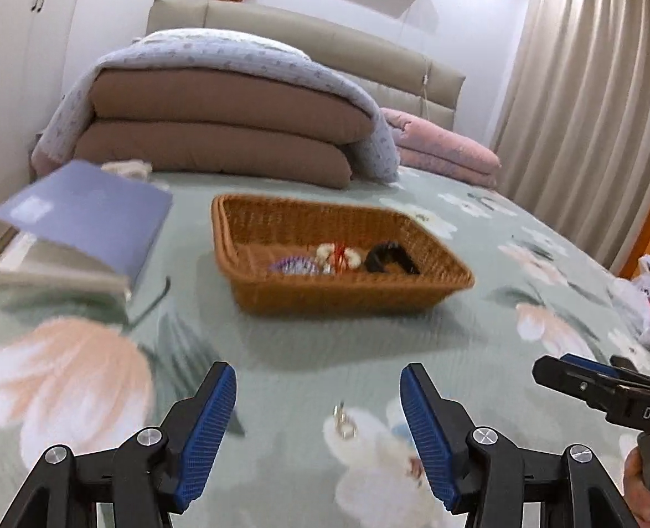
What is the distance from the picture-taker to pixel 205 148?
2.072 ft

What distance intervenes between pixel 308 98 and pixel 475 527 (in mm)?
770

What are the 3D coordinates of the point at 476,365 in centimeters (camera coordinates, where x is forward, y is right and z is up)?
(33.9, 16.8, -10.9)

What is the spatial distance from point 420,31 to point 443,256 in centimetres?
210.5

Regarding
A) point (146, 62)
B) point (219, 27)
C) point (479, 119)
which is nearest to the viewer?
point (146, 62)

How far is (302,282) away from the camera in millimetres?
285

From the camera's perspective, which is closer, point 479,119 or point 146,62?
point 146,62

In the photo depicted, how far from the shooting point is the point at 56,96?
1271mm

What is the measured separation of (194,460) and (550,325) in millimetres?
567

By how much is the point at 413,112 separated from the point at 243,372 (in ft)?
6.639

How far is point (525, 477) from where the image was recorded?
5.9 cm

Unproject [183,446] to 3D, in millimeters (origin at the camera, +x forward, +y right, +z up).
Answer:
(68, -34, -43)

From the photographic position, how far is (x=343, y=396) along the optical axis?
0.263 meters

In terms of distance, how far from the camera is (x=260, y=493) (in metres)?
0.174

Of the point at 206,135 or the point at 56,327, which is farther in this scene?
the point at 206,135

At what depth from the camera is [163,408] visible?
20.6cm

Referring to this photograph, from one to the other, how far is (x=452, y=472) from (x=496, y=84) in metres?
2.825

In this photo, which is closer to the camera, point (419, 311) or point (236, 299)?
point (236, 299)

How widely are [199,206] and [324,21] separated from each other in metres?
1.629

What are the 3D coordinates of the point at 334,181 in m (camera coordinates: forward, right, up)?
(0.779, 0.023, 0.192)

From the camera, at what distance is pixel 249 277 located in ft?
0.891

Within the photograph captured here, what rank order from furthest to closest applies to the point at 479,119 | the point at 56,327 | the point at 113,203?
the point at 479,119 > the point at 113,203 > the point at 56,327

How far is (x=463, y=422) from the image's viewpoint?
80mm
